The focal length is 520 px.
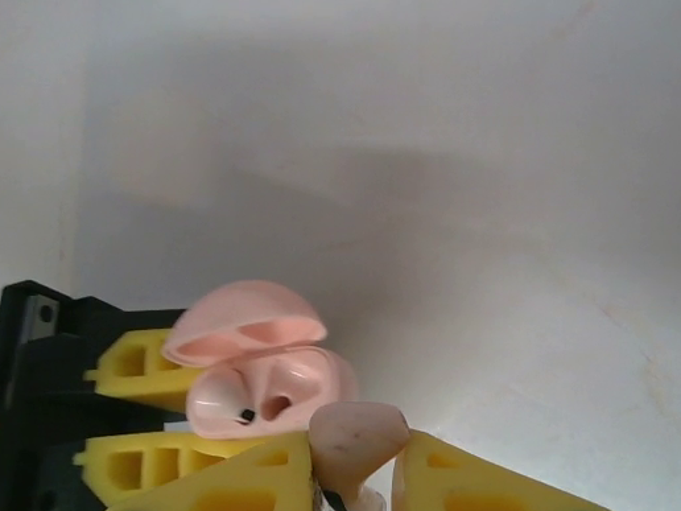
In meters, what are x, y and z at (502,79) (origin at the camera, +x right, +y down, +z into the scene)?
(0.054, -0.059, 0.174)

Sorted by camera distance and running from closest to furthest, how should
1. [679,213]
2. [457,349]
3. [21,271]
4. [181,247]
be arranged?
[679,213]
[457,349]
[181,247]
[21,271]

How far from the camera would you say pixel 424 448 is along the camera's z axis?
0.082m

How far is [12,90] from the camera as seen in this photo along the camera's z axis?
45.9 centimetres

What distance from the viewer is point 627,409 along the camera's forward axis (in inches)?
5.77

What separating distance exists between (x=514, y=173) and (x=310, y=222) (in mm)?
92

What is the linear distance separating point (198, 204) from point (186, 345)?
0.505ft

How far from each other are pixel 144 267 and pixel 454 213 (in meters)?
0.207

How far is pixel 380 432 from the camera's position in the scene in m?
0.078

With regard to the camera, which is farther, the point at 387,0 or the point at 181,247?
the point at 181,247

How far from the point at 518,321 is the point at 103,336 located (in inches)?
5.21

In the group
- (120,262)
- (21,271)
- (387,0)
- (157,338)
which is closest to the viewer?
(157,338)

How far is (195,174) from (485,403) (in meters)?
0.192

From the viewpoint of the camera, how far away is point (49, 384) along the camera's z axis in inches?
6.14

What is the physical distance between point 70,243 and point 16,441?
0.261 metres

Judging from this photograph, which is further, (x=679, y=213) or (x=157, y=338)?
(x=157, y=338)

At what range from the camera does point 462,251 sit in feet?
0.596

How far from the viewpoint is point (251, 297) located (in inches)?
5.38

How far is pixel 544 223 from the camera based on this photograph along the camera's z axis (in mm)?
163

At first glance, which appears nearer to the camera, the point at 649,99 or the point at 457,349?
the point at 649,99

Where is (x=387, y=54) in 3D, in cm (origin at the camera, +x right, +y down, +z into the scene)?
(1.8, -7.8, 20.4)

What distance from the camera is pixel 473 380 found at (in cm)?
17.8

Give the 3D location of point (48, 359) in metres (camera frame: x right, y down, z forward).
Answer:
(-0.090, 0.032, 0.160)
